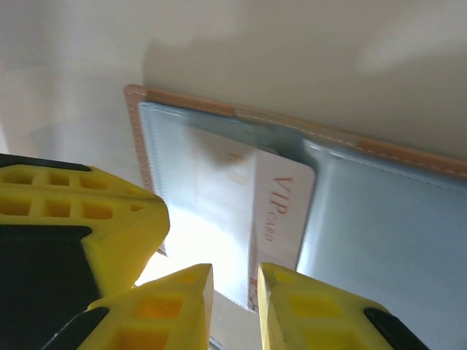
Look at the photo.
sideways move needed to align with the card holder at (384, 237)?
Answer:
right 1.7 in
